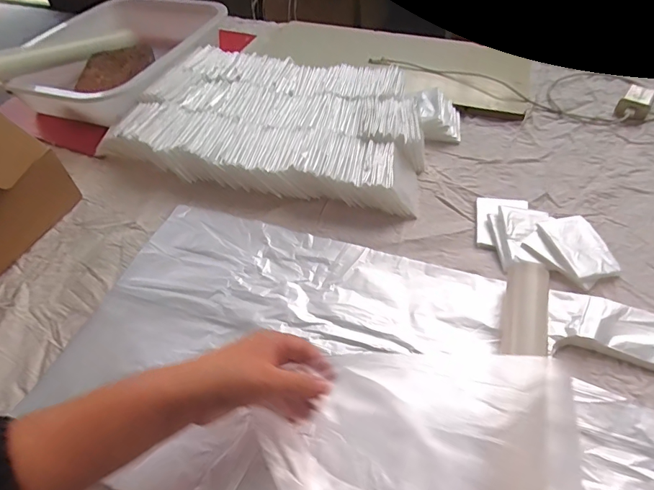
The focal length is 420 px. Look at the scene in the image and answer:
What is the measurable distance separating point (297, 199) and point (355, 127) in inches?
5.07

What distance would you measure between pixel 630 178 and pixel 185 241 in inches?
23.32

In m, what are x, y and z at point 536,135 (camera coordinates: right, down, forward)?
(0.319, -0.167, 0.646)

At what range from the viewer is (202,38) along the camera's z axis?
765 mm

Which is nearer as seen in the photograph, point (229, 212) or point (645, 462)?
point (645, 462)

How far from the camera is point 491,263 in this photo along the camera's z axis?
0.49m

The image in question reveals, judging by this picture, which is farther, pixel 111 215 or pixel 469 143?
pixel 469 143

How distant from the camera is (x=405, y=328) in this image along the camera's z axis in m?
0.44

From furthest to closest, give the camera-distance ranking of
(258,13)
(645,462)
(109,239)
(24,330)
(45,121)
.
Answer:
1. (258,13)
2. (45,121)
3. (109,239)
4. (24,330)
5. (645,462)

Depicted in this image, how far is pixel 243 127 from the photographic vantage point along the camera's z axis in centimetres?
59.7

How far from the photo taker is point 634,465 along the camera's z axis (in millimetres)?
344

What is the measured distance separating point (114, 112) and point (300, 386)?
545mm

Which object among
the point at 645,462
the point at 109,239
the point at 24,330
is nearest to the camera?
the point at 645,462

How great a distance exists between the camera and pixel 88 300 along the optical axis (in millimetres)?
473

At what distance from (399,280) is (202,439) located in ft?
0.83

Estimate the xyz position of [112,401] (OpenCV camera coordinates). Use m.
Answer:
(-0.141, 0.103, 0.279)

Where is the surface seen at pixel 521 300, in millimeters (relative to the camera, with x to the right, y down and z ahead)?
(189, 54, 412)

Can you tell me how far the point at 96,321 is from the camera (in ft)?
1.46

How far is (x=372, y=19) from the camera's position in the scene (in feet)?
5.15

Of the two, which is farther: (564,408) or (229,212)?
(229,212)

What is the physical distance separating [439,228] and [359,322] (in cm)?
17.3

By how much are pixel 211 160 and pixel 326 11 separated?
1251 mm

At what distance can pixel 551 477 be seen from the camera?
31.7 centimetres
